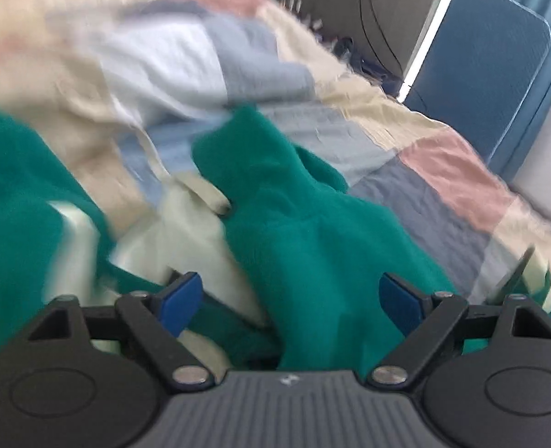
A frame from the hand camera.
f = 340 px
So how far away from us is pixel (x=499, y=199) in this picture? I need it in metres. 0.427 m
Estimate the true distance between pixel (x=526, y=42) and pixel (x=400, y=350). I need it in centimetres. 120.5 cm
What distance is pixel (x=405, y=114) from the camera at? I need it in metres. 0.520 m
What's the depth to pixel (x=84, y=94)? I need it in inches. 12.1 in
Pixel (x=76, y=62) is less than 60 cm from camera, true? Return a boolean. true
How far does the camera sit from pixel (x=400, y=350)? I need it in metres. 0.066 m
